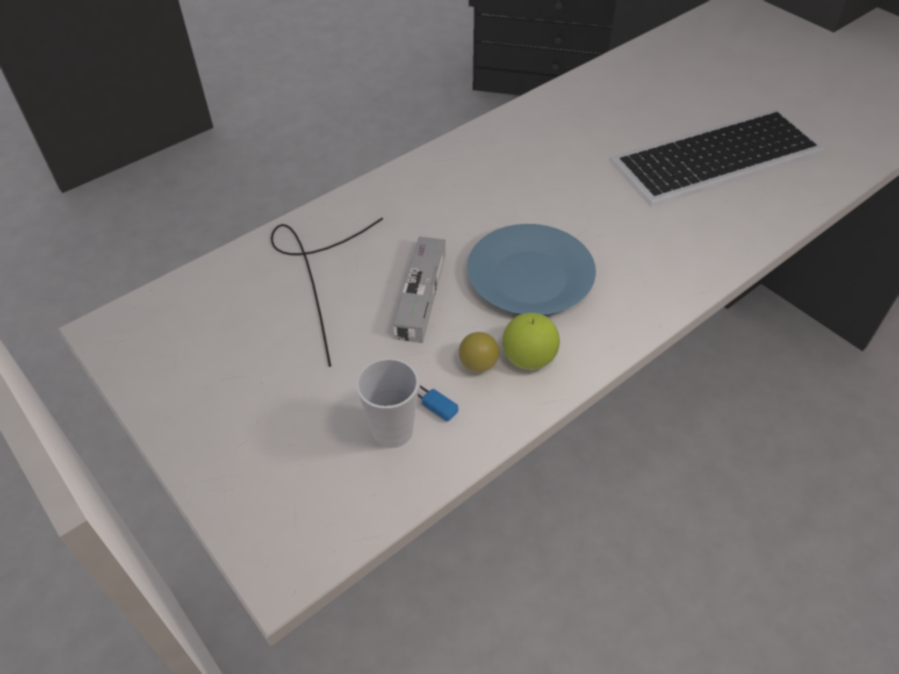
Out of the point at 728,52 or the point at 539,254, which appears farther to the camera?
the point at 728,52

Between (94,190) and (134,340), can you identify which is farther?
(94,190)

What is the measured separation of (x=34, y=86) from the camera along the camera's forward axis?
8.102 feet

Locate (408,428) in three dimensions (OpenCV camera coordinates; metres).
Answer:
(-0.052, 0.117, 1.029)

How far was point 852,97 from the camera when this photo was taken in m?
1.553

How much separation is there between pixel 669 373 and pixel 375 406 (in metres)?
1.447

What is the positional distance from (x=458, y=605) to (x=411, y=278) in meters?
0.928

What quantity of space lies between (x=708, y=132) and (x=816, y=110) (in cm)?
24.7

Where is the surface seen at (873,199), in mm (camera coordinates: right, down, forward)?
(1059, -344, 2014)

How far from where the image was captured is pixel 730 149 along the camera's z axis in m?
1.424

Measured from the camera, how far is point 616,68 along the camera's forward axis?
162.6cm

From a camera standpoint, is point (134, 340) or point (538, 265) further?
point (538, 265)

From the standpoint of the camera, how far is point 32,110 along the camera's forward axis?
2.507 meters

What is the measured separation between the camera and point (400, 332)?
1154 mm

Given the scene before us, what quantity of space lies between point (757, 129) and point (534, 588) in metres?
1.086

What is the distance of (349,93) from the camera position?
3.118 metres

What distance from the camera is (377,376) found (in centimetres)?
102.3

